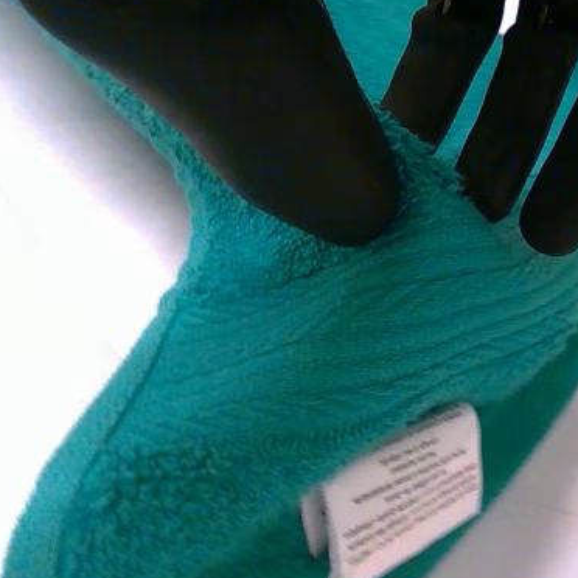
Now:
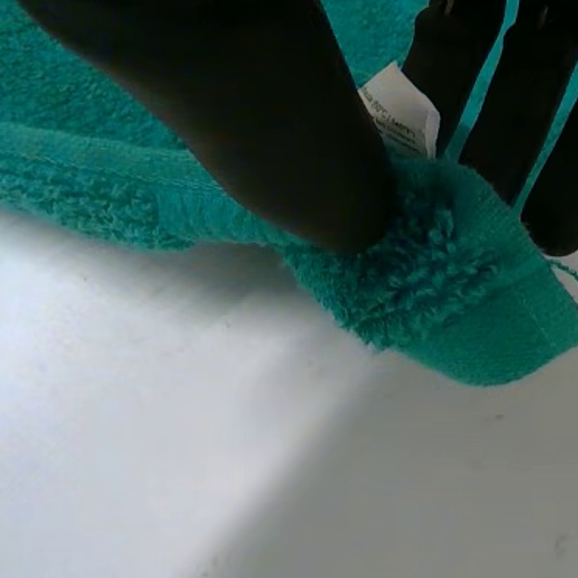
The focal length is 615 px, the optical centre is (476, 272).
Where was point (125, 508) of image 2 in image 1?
out of view
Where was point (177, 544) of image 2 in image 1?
out of view
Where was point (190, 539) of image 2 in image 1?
out of view
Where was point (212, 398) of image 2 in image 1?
out of view
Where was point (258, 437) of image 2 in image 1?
out of view
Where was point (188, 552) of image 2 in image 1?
out of view
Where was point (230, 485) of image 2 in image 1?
out of view
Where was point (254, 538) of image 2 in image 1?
out of view
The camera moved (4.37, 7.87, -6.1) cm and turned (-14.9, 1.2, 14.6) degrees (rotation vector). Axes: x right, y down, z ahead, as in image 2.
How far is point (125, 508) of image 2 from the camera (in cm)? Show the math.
Same point in image 1: out of view, so can't triangulate
Depth ≈ 12.6 cm
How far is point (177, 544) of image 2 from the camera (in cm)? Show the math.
Same point in image 1: out of view, so can't triangulate
Depth ≈ 12.5 cm
